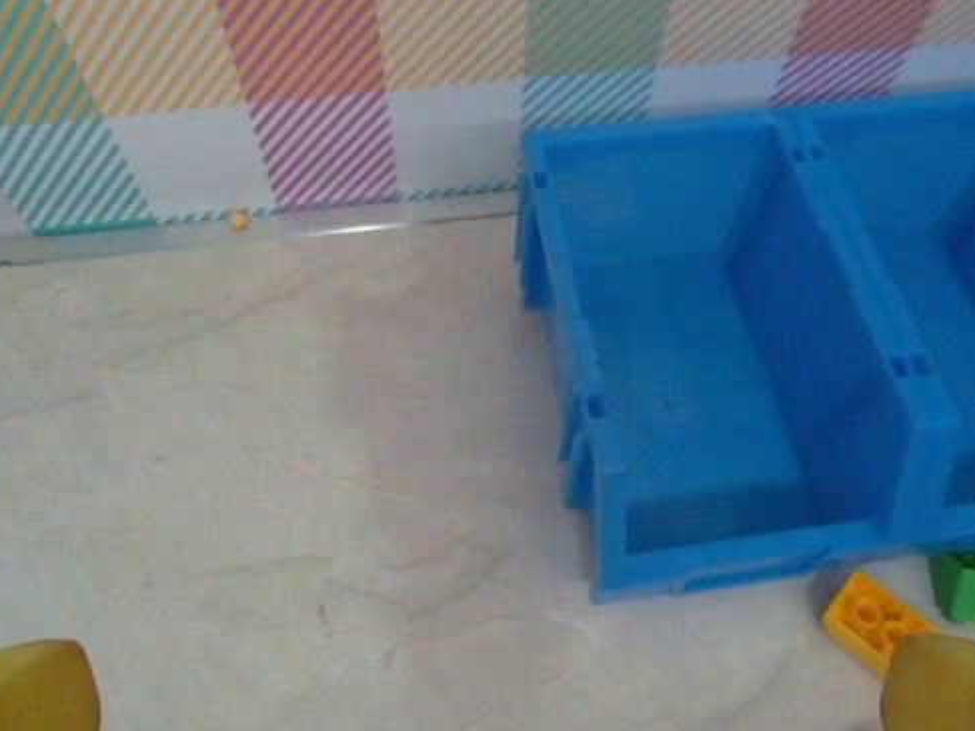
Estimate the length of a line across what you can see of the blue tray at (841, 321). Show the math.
Physical span ≈ 24.6 cm
Edge pixels: (818, 107), (861, 560)
Apparent span = √((861 − 818)² + (560 − 107)²) = 455 px
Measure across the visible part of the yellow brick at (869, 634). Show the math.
Physical span ≈ 3.8 cm
Edge pixels: (853, 656), (897, 599)
Apparent span = √((897 − 853)² + (656 − 599)²) = 72 px
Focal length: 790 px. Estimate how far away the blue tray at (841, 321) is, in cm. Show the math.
Distance = focal length × physical span ÷ apparent span = 790 × 24.6 ÷ 455 = 42.7 cm
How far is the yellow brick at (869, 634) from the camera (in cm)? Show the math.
Distance = focal length × physical span ÷ apparent span = 790 × 3.8 ÷ 72 = 41.7 cm
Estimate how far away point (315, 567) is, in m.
0.42
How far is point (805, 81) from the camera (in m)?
0.53
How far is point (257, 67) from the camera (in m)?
0.47
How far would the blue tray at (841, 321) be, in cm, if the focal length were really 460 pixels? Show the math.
Distance = focal length × physical span ÷ apparent span = 460 × 24.6 ÷ 455 = 24.9 cm
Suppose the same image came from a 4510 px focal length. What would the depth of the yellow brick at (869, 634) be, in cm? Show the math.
Distance = focal length × physical span ÷ apparent span = 4510 × 3.8 ÷ 72 = 238.0 cm
